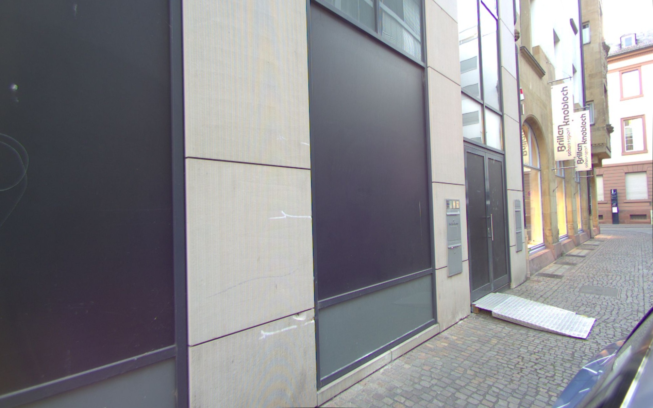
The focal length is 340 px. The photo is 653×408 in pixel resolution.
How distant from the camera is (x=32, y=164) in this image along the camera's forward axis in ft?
4.63

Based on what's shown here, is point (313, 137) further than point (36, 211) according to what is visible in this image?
Yes

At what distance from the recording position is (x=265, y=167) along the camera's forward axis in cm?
228

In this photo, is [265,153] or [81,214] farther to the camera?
[265,153]

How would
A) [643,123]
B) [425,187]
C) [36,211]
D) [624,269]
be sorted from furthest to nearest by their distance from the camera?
[643,123], [624,269], [425,187], [36,211]

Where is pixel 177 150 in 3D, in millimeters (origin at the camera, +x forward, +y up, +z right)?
(1879, 267, -805)

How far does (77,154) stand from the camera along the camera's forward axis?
1.55 metres

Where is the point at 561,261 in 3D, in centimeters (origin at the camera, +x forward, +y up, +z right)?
(900, -158, 637)

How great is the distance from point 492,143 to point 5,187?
6707 mm

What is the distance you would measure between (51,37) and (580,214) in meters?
19.0

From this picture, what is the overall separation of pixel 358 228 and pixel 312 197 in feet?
2.12

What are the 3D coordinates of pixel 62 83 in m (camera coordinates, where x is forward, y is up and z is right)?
(1.52, 0.51, -1.17)

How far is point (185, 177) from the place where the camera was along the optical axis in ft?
6.25

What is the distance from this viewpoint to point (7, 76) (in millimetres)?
1371

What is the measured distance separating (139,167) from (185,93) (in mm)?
487

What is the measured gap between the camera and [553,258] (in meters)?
9.00

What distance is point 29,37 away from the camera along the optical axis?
143 centimetres

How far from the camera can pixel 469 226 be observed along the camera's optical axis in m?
4.78

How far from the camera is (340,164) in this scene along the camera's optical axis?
2.90 meters

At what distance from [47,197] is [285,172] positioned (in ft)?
4.41

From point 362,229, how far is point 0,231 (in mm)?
2382

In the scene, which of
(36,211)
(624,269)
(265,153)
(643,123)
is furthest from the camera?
(643,123)

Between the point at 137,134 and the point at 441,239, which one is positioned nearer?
the point at 137,134
